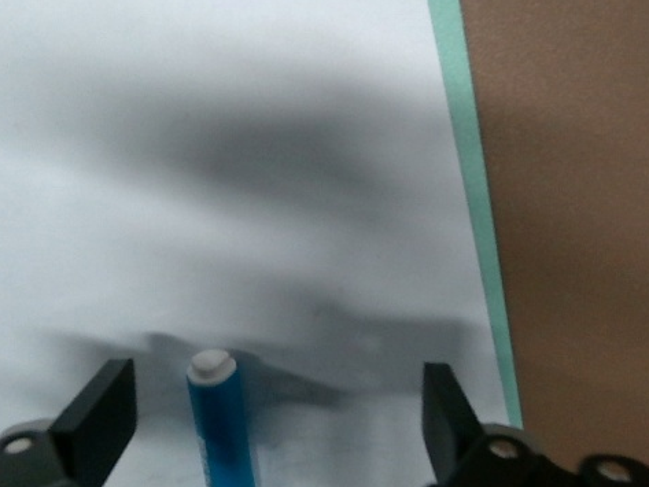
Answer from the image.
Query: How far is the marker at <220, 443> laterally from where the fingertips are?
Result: 2 cm to the left
